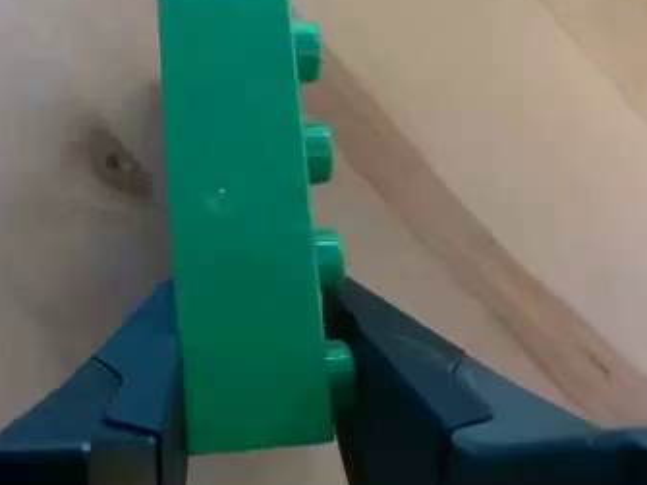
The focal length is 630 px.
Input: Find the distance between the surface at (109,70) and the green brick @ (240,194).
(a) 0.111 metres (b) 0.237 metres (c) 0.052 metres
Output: c
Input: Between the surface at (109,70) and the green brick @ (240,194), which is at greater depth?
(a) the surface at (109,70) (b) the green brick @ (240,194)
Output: a
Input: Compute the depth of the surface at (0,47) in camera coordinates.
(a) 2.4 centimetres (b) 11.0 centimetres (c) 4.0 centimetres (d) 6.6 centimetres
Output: b
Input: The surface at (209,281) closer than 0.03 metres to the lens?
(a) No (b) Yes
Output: a
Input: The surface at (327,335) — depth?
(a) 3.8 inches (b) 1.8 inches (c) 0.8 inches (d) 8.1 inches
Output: a
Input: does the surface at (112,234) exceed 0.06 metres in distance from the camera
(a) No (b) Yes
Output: b
